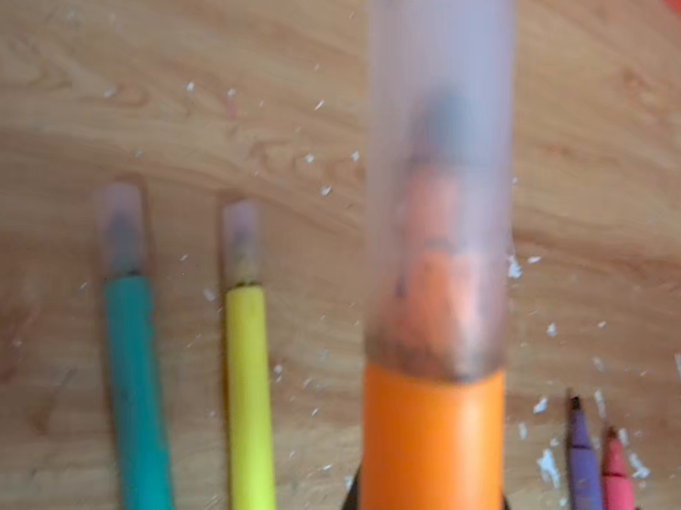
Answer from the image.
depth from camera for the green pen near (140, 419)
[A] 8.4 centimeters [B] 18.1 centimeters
[B] 18.1 centimeters
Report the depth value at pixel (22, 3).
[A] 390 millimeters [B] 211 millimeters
[B] 211 millimeters
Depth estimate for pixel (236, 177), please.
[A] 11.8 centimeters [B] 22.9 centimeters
[B] 22.9 centimeters
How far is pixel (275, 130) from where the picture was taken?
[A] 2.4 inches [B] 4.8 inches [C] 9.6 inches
[C] 9.6 inches
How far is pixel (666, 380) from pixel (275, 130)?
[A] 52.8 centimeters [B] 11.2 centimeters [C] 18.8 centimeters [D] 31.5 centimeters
[D] 31.5 centimeters
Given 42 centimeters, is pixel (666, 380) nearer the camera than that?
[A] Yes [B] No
[A] Yes
